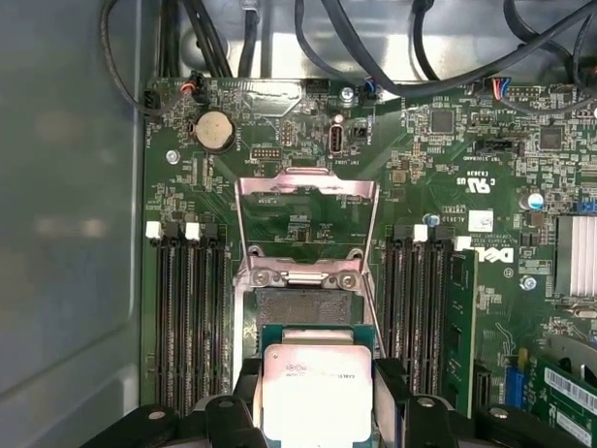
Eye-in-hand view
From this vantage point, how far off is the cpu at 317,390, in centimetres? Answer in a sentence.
In this image, the depth of the cpu at 317,390 is roughly 14.9 centimetres.
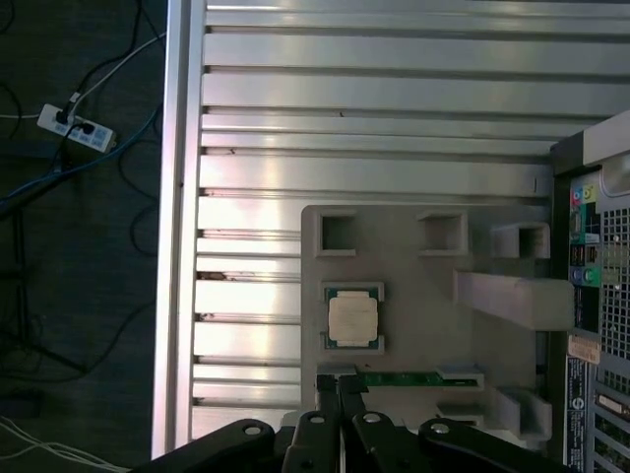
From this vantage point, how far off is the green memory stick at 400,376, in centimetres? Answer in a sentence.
In this image, the depth of the green memory stick at 400,376 is roughly 35.2 centimetres.
